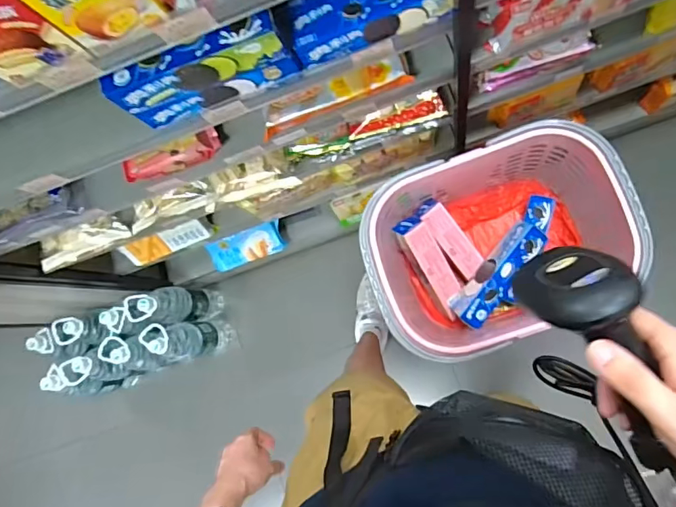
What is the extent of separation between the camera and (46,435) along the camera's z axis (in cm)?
184.7

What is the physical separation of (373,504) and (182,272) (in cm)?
117.3

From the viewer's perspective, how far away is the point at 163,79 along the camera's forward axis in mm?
587

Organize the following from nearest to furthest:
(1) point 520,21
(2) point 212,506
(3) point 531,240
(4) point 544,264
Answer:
(4) point 544,264 < (2) point 212,506 < (1) point 520,21 < (3) point 531,240

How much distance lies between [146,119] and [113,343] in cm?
82.1

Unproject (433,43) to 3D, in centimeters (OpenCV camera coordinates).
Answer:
(14.6, -32.0, 73.4)

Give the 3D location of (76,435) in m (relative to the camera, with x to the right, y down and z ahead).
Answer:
(-0.921, 0.649, 1.847)

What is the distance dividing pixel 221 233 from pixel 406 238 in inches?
20.62

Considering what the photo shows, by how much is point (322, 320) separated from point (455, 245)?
2.576ft

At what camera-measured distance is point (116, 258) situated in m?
1.237

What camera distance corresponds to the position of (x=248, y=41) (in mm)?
558

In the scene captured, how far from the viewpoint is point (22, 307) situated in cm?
128.6

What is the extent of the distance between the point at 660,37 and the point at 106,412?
1.941 metres

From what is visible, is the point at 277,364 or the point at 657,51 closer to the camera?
the point at 657,51

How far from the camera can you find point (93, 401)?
180.8 cm

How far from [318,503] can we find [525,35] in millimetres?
686

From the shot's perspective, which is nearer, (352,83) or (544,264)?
(544,264)

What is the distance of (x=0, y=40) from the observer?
1.515 ft

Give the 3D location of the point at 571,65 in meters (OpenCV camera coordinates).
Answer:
(0.424, -0.341, 0.849)

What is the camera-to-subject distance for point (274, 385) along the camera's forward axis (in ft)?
5.350

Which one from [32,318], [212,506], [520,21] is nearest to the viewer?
[212,506]

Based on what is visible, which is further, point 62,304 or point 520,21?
point 62,304

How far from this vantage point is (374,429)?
0.574 metres
